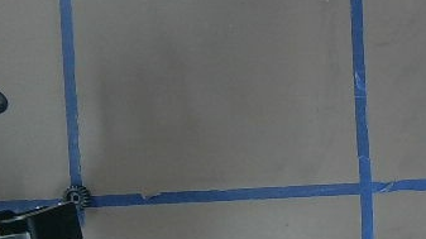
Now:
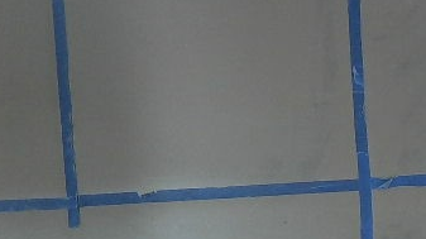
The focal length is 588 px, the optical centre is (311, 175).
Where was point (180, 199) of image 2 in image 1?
[183, 201]
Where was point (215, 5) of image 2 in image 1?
[220, 10]
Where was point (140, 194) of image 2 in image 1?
[144, 195]
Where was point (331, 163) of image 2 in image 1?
[333, 167]
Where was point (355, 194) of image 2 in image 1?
[356, 197]
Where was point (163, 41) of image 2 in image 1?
[169, 45]
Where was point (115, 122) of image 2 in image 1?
[120, 124]
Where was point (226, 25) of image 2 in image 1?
[231, 30]
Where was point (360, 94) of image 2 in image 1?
[362, 99]
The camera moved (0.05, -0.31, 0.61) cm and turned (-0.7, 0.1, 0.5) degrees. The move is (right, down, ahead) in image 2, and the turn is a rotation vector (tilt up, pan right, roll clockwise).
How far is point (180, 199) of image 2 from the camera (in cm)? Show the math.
Match in image 1: (183, 201)
Lens distortion: small
Corrected for the turn = (183, 201) rotated by (0.7, -0.1, -0.5) degrees = (182, 195)
Parallax in y = 195 - 199 = -4 px, too small to triangulate
Estimated depth ≈ 49.6 cm
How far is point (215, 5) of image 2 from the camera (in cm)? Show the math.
Match in image 1: (220, 10)
Lens distortion: small
Corrected for the turn = (220, 10) rotated by (0.7, -0.1, -0.5) degrees = (217, 3)
Parallax in x = 217 - 215 = 2 px, too small to triangulate
Estimated depth ≈ 48.5 cm
